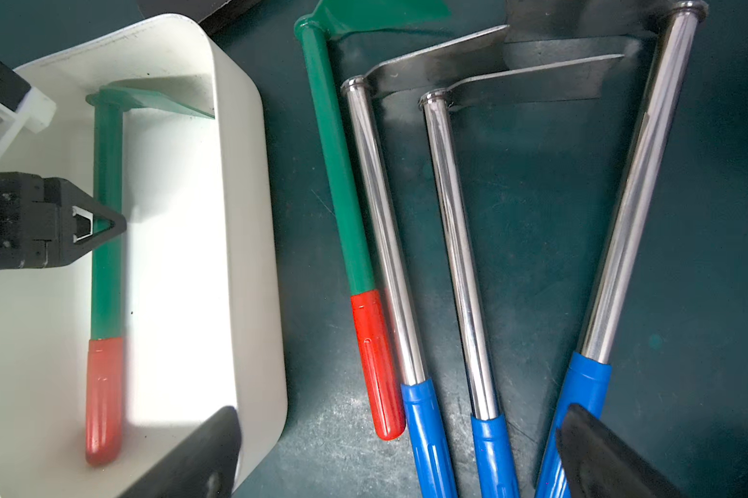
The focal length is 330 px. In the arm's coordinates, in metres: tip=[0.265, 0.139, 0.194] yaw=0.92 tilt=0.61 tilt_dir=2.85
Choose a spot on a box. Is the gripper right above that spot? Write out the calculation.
Box: at (183, 258)
Where the gripper would land: (448, 329)
Offset right in the image ~ -0.269 m
Offset up in the image ~ 0.056 m
Image right, in the arm's axes = (cos(yaw), sin(yaw)) = (cos(0.92), sin(0.92)) = (0.606, 0.796)
Image up, in the arm's axes = (-sin(yaw), cos(yaw)) = (-0.796, 0.606)
Move = offset right * image right + offset up * image up = -0.269 * (0.606, 0.796) + 0.056 * (-0.796, 0.606) = (-0.208, -0.180) m
Goal = tip + move = (0.265, 0.139) + (-0.208, -0.180) = (0.057, -0.041) m
Length of the move = sqrt((-0.208)**2 + (-0.180)**2) = 0.275 m
Lined up (within 0.02 m)? 0.275 >= 0.02, so no
